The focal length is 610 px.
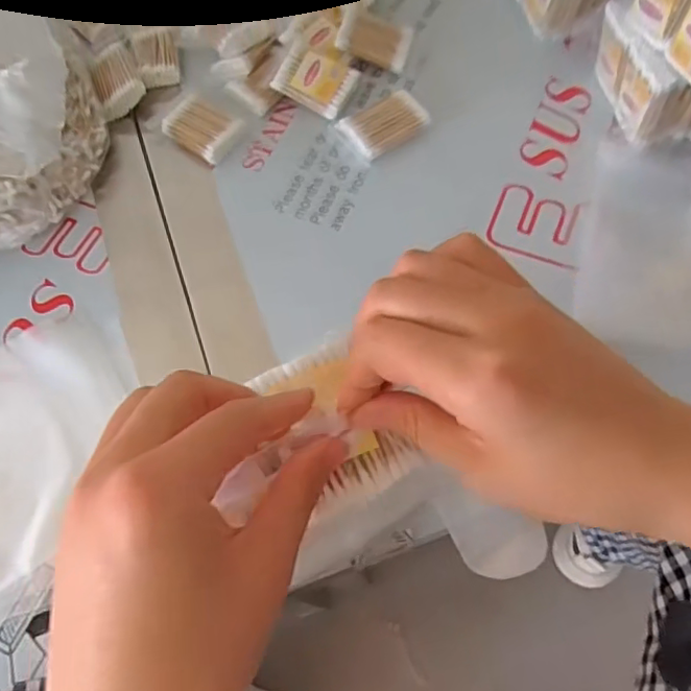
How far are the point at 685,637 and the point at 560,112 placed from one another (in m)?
0.498

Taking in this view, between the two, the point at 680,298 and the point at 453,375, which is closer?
the point at 453,375

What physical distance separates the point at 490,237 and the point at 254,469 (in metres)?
0.350

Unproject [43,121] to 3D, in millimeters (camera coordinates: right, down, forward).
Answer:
(-229, -169, 459)

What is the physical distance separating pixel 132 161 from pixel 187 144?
0.062 m

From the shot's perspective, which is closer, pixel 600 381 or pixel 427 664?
pixel 600 381

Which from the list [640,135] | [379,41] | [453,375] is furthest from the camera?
[379,41]

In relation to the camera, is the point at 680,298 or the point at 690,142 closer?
the point at 680,298

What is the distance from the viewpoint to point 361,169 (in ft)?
1.851

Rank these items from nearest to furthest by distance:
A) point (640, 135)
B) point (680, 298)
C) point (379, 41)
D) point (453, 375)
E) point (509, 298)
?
point (453, 375)
point (509, 298)
point (680, 298)
point (640, 135)
point (379, 41)

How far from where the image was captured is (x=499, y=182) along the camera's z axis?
0.551 meters

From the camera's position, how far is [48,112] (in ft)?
1.510

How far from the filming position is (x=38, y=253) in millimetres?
567

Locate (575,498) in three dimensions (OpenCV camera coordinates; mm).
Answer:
(74, 49, 194)

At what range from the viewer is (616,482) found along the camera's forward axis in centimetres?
19.0

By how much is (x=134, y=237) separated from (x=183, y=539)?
450 millimetres

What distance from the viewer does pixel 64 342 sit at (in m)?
0.521

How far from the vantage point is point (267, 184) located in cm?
57.5

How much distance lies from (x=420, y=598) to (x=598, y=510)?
2.287 feet

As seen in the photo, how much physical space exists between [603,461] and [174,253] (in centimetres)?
45.2

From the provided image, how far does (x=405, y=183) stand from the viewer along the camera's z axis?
1.836 feet

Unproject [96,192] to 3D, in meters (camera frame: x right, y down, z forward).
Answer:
(-0.247, -0.152, 0.602)

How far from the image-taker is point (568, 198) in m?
0.532
